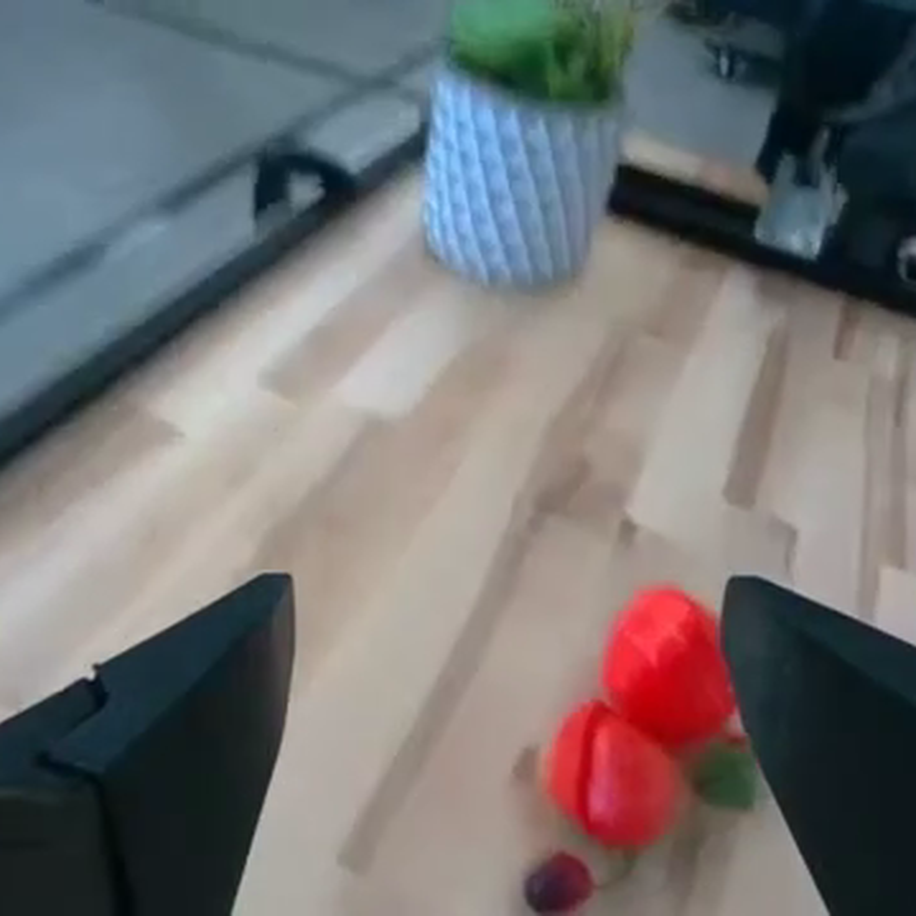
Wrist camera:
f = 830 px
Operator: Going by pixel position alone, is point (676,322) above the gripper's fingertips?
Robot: yes
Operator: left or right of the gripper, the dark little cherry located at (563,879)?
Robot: right
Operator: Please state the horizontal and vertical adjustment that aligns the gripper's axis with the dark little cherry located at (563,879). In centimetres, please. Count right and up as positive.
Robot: [3.3, -17.6]
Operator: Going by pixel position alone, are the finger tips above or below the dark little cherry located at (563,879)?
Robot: above
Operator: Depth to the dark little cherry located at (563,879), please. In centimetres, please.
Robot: 28.5
